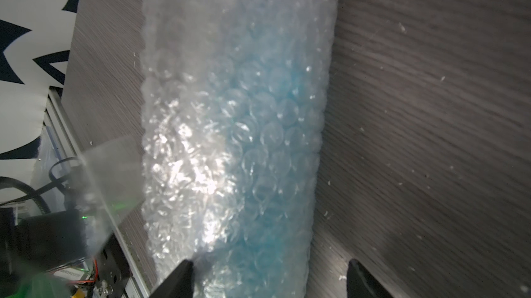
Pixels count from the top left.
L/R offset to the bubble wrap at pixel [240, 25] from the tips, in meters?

Left 0.012 meters.

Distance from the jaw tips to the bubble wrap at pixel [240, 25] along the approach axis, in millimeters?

17 millimeters.

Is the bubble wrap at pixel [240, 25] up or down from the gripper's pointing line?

Up.

